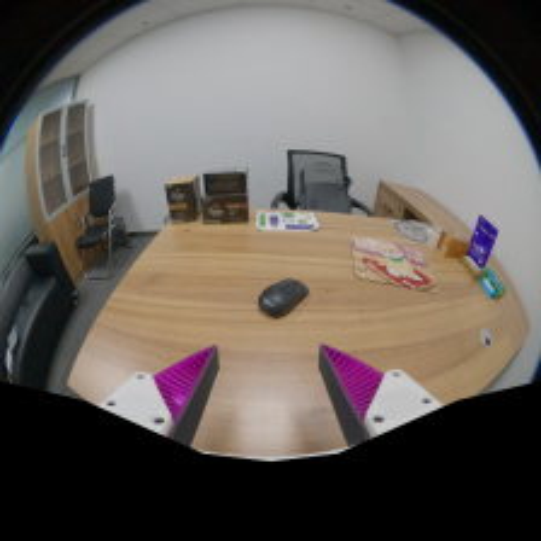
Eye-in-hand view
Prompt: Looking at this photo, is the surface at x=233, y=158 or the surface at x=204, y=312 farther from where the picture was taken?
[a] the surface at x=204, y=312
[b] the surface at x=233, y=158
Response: [b]

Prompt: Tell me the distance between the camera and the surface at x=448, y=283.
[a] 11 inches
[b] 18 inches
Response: [b]

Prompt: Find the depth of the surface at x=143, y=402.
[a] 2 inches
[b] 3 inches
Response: [b]

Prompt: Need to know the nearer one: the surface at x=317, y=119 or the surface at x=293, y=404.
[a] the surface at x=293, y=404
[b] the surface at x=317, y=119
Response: [a]

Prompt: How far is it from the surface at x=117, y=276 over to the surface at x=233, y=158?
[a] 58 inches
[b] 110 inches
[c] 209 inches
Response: [a]

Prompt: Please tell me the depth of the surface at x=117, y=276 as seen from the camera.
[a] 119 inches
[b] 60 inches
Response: [b]

